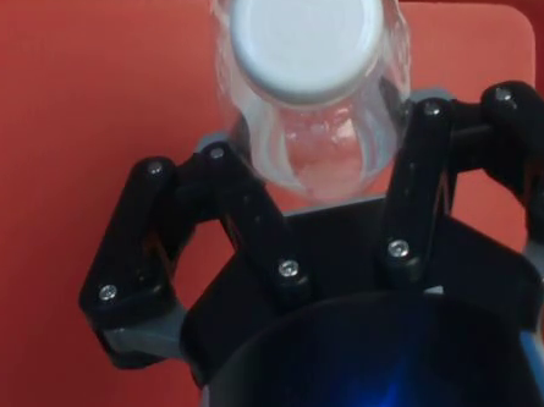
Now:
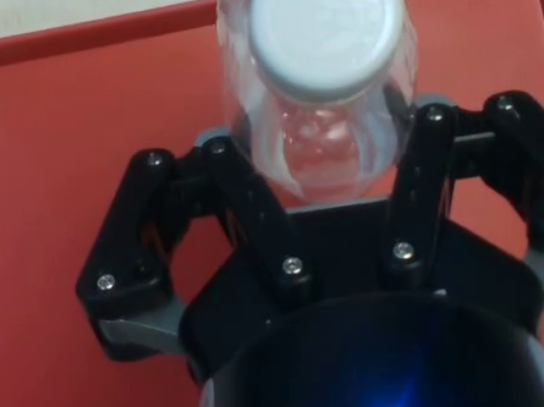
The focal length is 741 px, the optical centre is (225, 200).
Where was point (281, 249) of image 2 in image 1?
moved
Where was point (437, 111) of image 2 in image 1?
on the gripper
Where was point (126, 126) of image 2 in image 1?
[147, 75]
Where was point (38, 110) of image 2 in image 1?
[65, 42]
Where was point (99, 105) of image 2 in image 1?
[125, 50]
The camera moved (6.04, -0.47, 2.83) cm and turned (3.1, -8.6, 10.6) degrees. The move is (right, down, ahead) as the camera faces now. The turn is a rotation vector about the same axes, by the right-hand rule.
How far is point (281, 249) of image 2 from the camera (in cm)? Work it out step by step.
Same point in image 1: it moved, so can't triangulate
Depth ≈ 14.4 cm
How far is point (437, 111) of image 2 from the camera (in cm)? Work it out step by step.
Same point in image 1: it moves with the camera, so can't triangulate
Depth ≈ 17.0 cm
